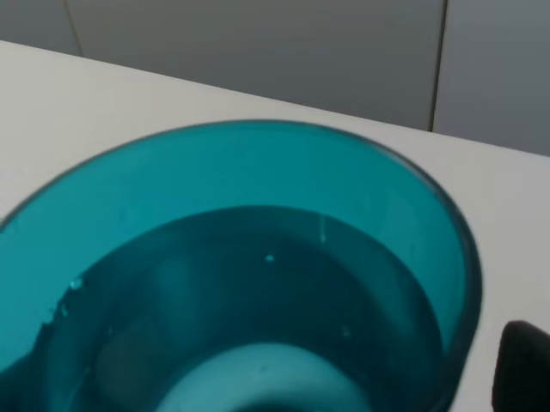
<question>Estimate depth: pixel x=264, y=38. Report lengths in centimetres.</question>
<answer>roughly 45.3 cm</answer>
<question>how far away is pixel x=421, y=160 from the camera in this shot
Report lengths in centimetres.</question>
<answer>roughly 26.1 cm</answer>
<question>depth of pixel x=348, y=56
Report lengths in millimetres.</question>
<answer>roughly 432 mm</answer>
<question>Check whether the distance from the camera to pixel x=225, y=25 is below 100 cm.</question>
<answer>yep</answer>
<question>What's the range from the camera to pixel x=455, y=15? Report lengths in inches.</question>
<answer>roughly 14.6 in</answer>
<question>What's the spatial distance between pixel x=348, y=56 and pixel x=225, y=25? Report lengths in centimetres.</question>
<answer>roughly 11.3 cm</answer>
